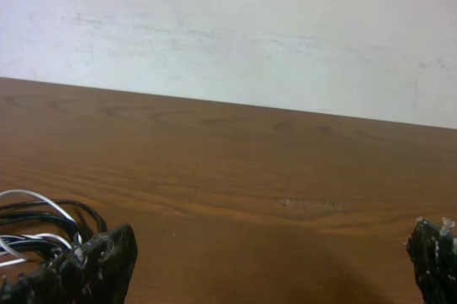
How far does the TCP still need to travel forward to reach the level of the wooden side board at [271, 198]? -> 23.2 cm
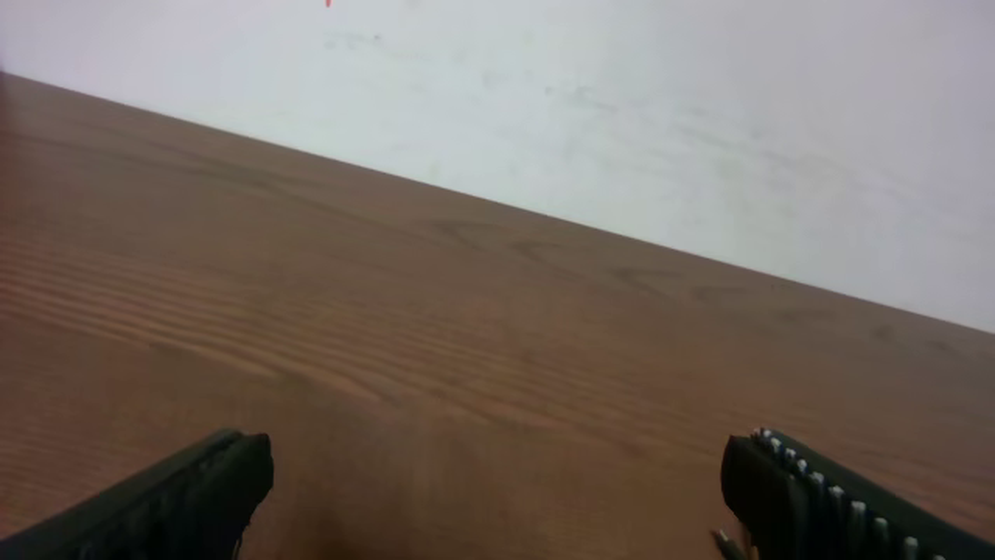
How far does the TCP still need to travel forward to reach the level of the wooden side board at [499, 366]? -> 23.2 cm
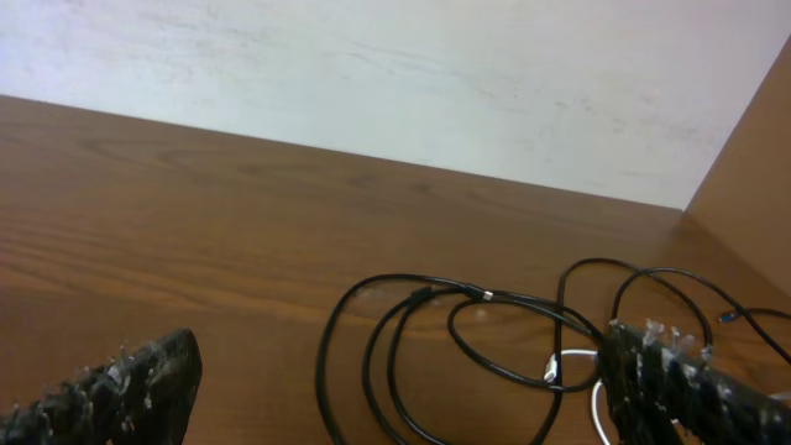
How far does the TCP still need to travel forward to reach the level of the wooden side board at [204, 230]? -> 27.9 cm
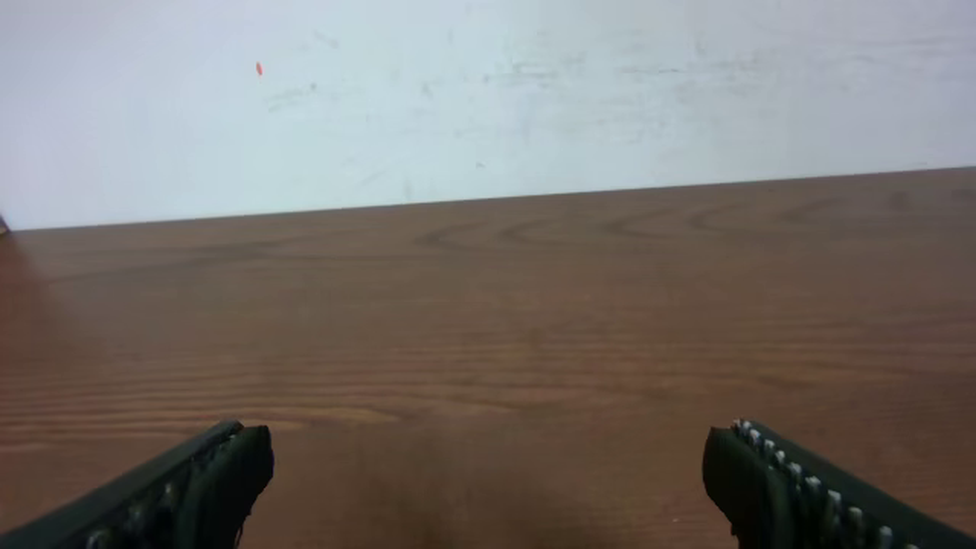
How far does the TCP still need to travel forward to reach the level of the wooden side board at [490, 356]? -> 23.3 cm
